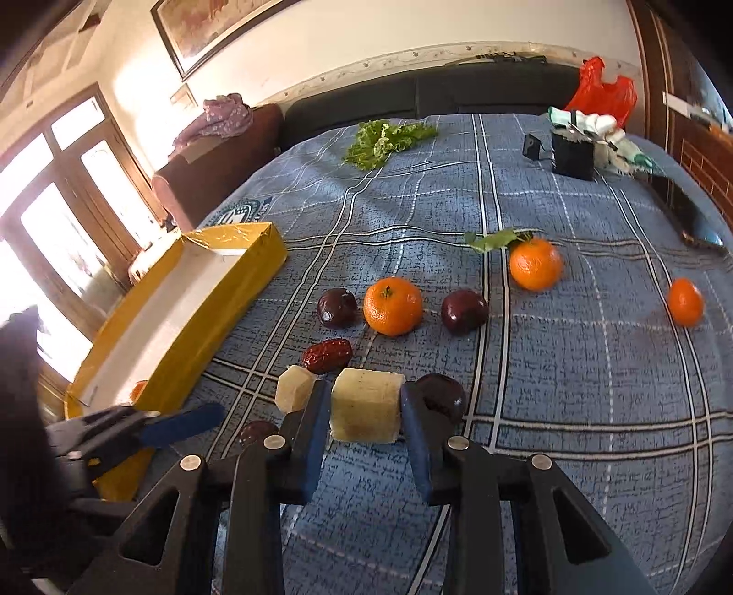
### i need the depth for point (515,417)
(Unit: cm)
12.4 cm.

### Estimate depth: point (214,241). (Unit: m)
0.338 m.

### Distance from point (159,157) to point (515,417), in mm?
3467 mm.

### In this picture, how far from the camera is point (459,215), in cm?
24.1 cm.

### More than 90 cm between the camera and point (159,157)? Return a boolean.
True

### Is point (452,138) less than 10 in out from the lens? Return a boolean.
False

